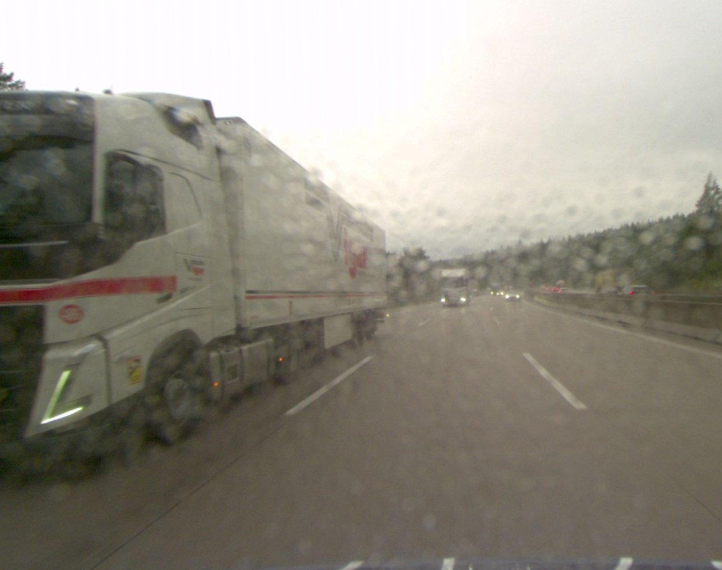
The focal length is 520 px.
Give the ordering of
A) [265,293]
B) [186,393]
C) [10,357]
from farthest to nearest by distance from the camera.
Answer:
1. [265,293]
2. [186,393]
3. [10,357]

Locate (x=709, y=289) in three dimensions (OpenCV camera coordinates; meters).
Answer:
(43.94, 0.48, 59.48)

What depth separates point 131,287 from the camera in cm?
534

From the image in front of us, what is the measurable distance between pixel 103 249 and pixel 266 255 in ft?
11.3

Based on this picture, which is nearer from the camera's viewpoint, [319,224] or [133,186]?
[133,186]

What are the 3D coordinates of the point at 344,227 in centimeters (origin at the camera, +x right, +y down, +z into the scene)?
(-31, -145, 1372)

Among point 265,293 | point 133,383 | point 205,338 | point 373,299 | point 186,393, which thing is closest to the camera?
point 133,383

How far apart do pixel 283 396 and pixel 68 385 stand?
4611 mm

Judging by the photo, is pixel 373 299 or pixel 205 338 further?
pixel 373 299

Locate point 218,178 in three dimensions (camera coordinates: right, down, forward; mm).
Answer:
(-1719, -1347, 7118)

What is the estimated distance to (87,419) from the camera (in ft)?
16.0

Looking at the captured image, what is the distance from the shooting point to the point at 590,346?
554 inches

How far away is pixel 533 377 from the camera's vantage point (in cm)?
959

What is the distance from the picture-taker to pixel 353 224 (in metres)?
14.7

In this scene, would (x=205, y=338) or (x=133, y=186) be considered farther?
(x=205, y=338)

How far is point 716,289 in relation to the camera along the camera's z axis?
5653 centimetres

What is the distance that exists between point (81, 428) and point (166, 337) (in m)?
1.25

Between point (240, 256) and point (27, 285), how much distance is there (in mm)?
3018

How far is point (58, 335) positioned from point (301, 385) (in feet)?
18.5

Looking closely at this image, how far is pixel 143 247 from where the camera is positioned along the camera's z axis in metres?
5.07

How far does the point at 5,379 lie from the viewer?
4807mm

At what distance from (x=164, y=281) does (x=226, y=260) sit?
142cm

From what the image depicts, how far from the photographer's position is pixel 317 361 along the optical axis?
1347cm
